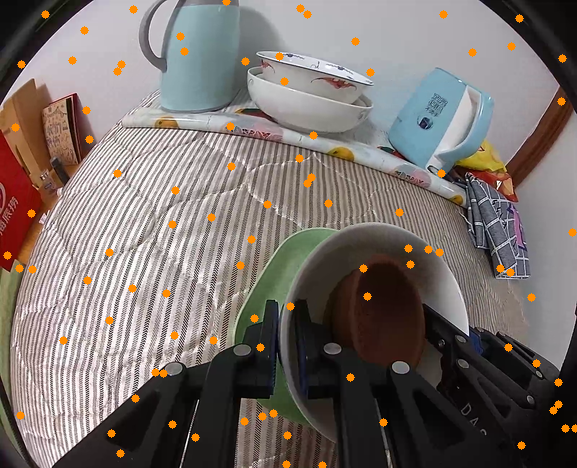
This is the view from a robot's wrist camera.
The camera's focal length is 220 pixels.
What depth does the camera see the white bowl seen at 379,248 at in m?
Maybe 0.127 m.
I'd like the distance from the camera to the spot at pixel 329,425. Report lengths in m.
About 0.073 m from the camera.
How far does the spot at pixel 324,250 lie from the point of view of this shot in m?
I'd estimate 0.104 m.
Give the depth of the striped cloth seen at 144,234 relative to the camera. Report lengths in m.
It's 0.176 m away.
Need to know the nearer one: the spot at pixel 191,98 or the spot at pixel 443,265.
The spot at pixel 443,265 is closer to the camera.
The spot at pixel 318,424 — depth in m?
I'd say 0.069 m.
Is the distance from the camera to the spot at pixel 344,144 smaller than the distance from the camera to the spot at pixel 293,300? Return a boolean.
false
